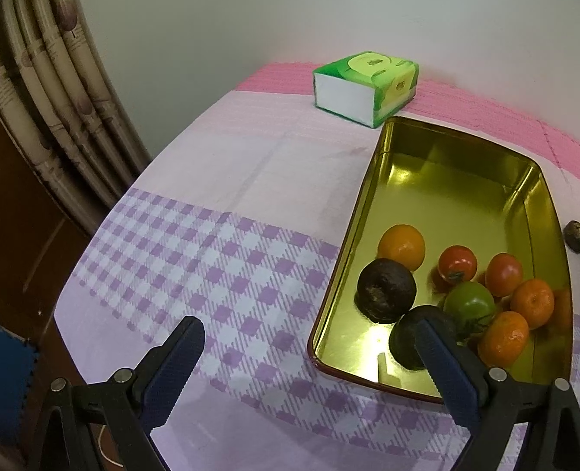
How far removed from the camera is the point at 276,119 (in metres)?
0.35

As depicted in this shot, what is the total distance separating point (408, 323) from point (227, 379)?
0.13 m

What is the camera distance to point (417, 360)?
14.8 centimetres

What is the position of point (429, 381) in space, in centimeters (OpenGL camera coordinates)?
(9.7, -10.3, -14.8)

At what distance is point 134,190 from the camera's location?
1.024ft

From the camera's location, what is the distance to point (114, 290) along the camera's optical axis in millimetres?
230

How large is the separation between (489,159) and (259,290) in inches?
10.65

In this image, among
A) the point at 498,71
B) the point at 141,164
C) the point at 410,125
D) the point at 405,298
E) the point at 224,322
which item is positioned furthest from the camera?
the point at 141,164

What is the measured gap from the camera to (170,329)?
0.654 feet

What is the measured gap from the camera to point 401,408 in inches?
5.58

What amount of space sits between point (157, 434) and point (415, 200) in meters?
0.31

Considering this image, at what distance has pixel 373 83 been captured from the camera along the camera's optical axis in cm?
26.9

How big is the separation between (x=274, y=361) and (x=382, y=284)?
0.304 ft

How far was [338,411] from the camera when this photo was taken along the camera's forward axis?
0.490 ft

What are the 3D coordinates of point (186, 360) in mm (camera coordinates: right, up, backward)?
(-40, -46, -87)

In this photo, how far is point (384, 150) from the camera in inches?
10.70

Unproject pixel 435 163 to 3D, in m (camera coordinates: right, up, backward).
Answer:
(0.164, 0.084, -0.262)

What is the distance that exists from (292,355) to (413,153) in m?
0.24

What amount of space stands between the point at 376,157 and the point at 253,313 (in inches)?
6.44

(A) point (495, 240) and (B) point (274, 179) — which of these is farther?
(B) point (274, 179)

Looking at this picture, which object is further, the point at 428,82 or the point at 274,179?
the point at 428,82

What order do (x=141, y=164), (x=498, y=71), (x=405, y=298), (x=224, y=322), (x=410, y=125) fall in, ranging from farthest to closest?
(x=141, y=164), (x=498, y=71), (x=410, y=125), (x=224, y=322), (x=405, y=298)

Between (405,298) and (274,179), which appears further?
(274,179)
